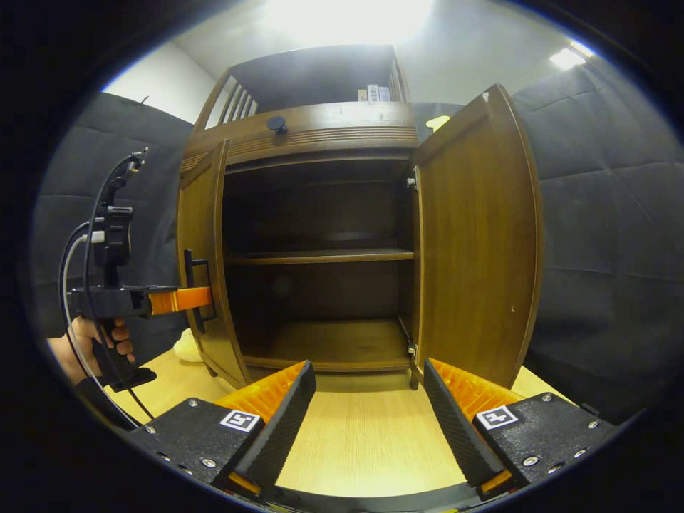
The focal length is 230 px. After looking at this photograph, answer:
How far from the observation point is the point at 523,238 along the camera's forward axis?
148 mm

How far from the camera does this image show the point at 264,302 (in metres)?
0.804

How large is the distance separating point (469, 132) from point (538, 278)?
20.4 cm

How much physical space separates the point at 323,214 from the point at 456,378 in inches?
27.81

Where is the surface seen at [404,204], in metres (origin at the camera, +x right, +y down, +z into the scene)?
(0.153, -0.147, 0.541)

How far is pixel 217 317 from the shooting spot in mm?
255

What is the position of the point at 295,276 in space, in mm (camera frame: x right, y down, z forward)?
(-166, 80, 795)

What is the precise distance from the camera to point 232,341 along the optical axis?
0.242 meters

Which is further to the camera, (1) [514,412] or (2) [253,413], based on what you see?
(2) [253,413]

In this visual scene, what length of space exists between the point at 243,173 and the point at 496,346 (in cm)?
56.9

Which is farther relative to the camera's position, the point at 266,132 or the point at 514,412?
the point at 266,132

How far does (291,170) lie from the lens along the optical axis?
0.478 m

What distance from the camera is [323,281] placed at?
0.796 meters

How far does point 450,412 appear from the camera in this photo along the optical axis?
7.3 cm

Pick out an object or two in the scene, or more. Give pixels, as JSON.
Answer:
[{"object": "pale wooden table", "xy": [360, 442]}]

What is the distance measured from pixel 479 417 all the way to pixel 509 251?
0.173 m

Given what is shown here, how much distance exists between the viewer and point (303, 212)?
2.466 ft
